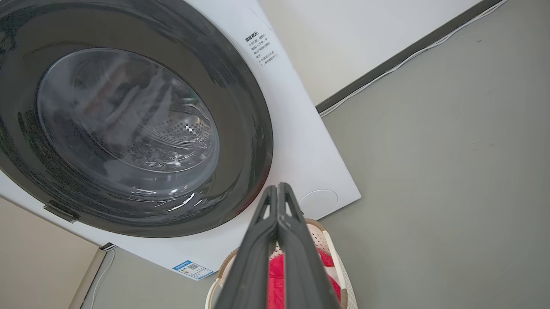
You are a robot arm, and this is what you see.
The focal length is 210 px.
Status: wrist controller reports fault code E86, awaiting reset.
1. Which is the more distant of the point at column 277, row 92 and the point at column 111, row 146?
the point at column 111, row 146
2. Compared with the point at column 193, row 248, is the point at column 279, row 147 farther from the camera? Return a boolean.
false
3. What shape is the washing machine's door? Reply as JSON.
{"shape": "round"}
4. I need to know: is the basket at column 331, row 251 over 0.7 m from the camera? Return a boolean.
false
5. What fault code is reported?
The reported fault code is E86.
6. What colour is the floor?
The floor is grey.
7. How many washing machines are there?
Just one
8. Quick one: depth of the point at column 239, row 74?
approximately 0.307 m
